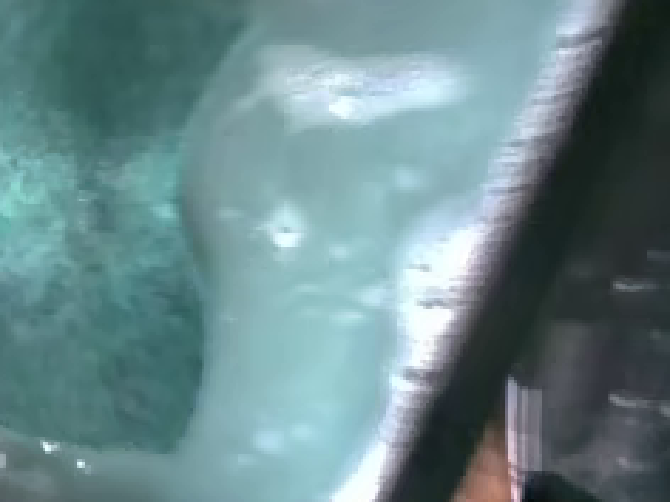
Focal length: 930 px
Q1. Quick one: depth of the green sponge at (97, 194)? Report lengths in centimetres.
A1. That's 23.0 centimetres.

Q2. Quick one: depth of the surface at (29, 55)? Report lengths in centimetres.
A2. That's 21.4 centimetres.

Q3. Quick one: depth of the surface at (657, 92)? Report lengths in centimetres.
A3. That's 26.0 centimetres.

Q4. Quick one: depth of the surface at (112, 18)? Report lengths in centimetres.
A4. That's 22.0 centimetres.

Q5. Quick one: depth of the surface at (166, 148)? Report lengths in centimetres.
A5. That's 23.2 centimetres.

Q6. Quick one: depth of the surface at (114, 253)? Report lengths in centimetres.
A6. That's 23.4 centimetres.

